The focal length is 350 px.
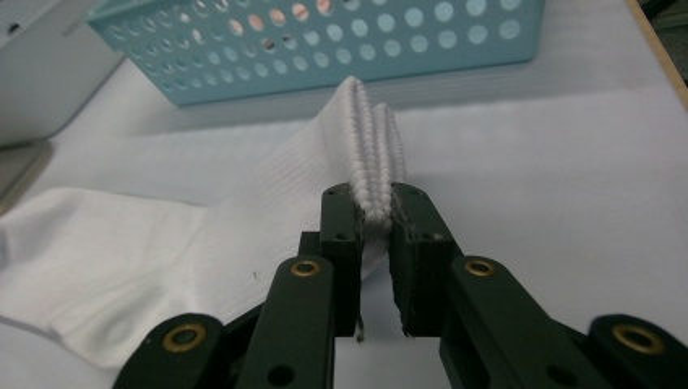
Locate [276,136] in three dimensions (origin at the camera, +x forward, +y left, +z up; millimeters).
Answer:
(222, 41, 36)

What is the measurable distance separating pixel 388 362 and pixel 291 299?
75 mm

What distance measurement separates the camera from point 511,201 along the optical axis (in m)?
0.143

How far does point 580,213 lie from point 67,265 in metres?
0.264

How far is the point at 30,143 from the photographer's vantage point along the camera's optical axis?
336mm

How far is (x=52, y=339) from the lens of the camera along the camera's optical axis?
0.586 feet

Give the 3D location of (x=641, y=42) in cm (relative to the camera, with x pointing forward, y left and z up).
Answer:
(17.2, -14.7, 7.4)

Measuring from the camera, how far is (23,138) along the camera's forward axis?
339mm

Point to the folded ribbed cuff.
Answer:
(374, 153)

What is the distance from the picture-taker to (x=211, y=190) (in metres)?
0.211

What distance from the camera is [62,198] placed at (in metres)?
0.224

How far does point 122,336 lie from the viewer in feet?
0.537

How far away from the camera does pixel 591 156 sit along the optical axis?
14.3 cm

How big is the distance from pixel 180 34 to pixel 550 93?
218 millimetres

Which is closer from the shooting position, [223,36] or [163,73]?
[223,36]

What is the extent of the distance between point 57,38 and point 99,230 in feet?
0.817

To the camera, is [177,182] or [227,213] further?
[177,182]

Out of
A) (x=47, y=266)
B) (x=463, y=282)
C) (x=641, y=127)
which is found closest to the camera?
(x=463, y=282)
